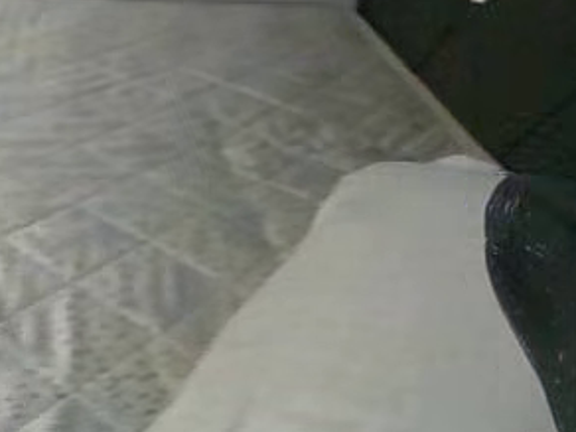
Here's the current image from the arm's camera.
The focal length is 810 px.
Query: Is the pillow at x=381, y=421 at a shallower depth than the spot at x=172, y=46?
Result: Yes
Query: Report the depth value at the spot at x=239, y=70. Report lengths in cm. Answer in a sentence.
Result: Seen from the camera, the spot at x=239, y=70 lies at a depth of 114.2 centimetres.
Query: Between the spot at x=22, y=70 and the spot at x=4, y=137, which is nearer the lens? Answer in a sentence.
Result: Of the spot at x=4, y=137 and the spot at x=22, y=70, the one in front from the camera's view is the spot at x=4, y=137.
